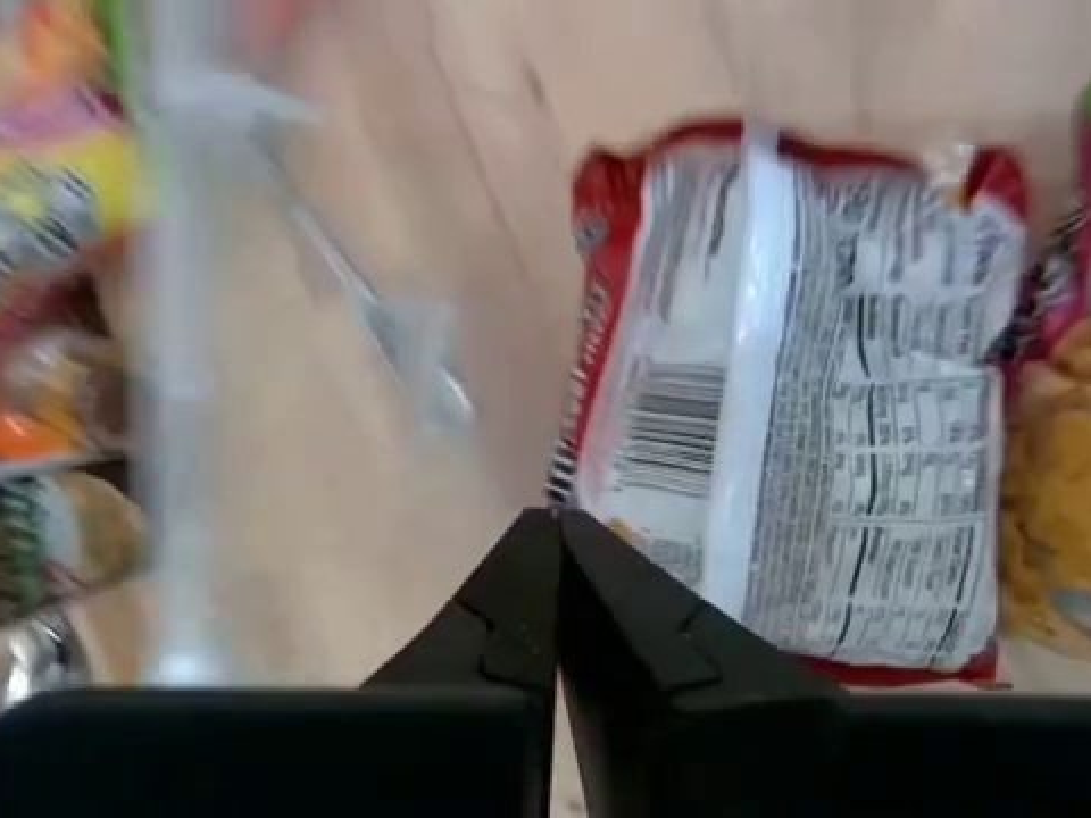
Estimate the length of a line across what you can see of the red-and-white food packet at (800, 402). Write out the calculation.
True size ≈ 8.8 cm
Edge pixels: (571, 386), (1002, 417)
Size in pixels = √((1002 − 571)² + (417 − 386)²) = 432 px
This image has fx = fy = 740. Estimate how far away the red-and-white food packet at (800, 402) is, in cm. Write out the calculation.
Distance = focal length × true size ÷ size in pixels = 740 × 8.8 ÷ 432 = 15.1 cm
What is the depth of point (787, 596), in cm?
15.8
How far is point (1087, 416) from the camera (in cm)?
14.2
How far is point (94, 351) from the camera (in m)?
0.28
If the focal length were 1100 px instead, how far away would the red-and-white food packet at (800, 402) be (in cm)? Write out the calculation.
Distance = focal length × true size ÷ size in pixels = 1100 × 8.8 ÷ 432 = 22.4 cm
